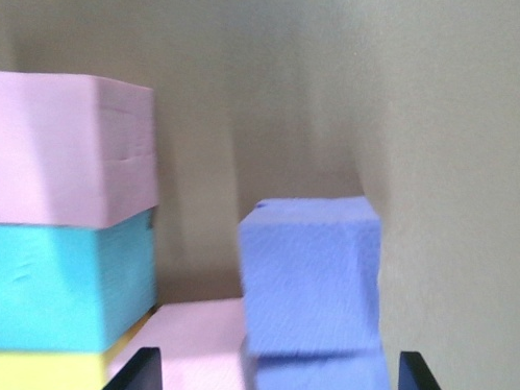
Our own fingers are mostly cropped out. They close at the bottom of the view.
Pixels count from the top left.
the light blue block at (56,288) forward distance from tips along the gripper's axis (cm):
1.4
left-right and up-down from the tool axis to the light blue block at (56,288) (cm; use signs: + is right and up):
(-9.9, 3.1)
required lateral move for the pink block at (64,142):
left
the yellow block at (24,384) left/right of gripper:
left
